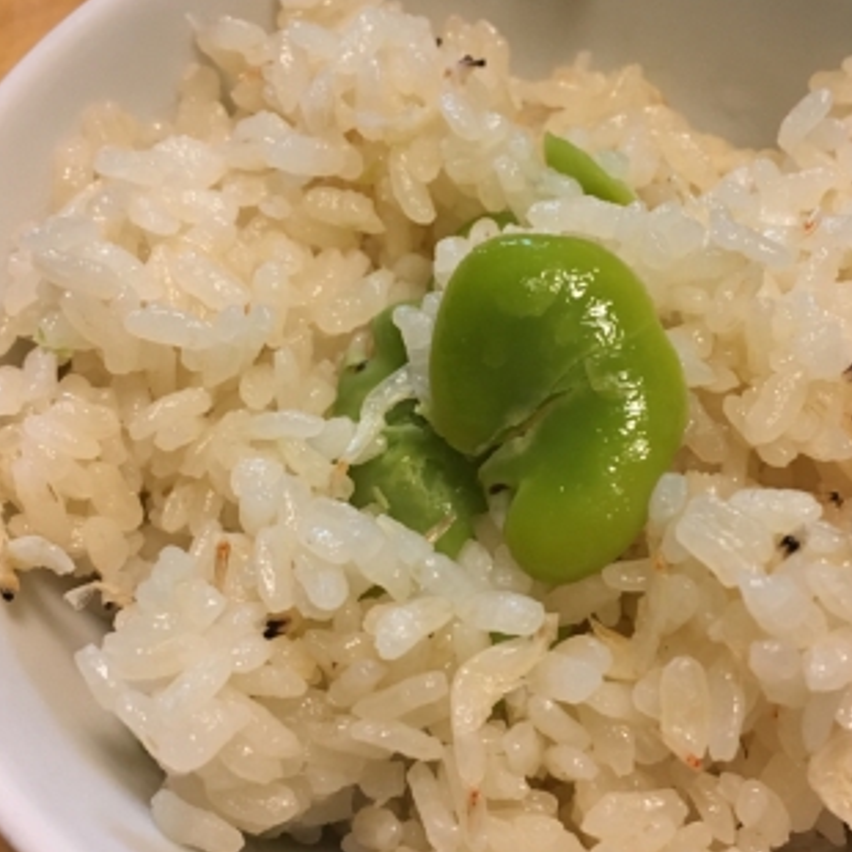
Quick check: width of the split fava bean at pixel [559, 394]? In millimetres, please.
21 mm
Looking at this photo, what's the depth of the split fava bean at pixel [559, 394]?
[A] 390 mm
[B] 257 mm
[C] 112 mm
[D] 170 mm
D
